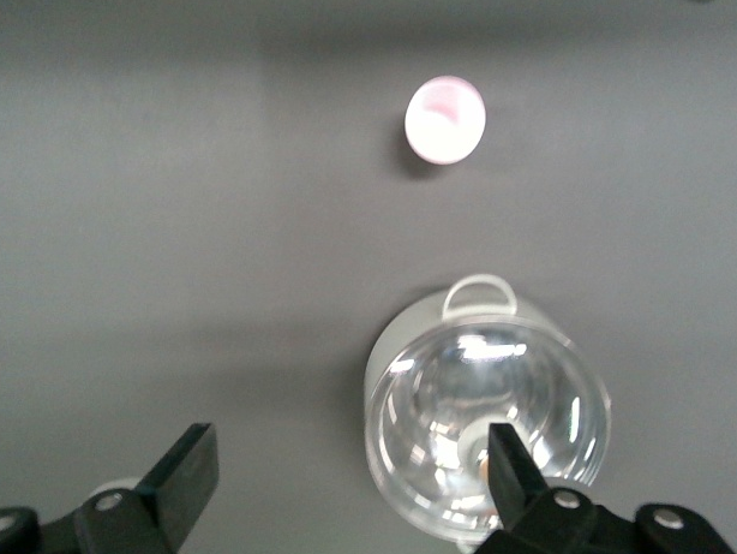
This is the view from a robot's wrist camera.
Operator: What's the straight distance from pixel <556, 215> over to pixel <610, 280>? In cm, please. Reply in plain English.
Robot: The Euclidean distance from pixel <556, 215> to pixel <610, 280> measures 10.6 cm.
Operator: Is pixel <556, 215> less than 90 cm from the camera? (yes/no)
Robot: yes
Operator: Which is more close to camera, pixel <610, 280> or pixel <576, 386>? Reply in plain English.
Robot: Of the two, pixel <610, 280> and pixel <576, 386>, the one nearest the camera is pixel <576, 386>.
Operator: Is pixel <187, 501> nearer the camera than pixel <328, 344>, or is it the reverse? Reply in plain English.
Robot: Between pixel <187, 501> and pixel <328, 344>, the one closer to the camera is pixel <187, 501>.
Operator: Does pixel <642, 11> sit beyond the 31 cm mark from the camera? (yes/no)
Robot: yes
Operator: What depth does the camera see pixel <649, 406> at? In cm, please. Reply in plain English.
Robot: The range from the camera to pixel <649, 406> is 58.8 cm.
